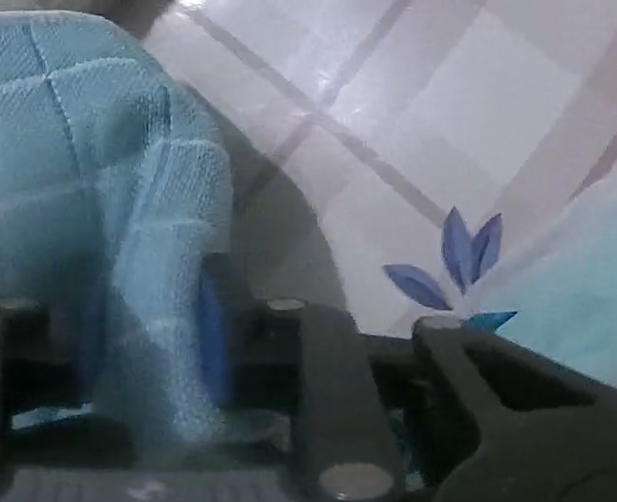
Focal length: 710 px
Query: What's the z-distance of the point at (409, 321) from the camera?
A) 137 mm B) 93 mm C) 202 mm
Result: C
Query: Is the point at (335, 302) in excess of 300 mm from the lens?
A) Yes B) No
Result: B
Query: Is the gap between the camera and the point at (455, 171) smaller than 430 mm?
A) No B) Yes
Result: B
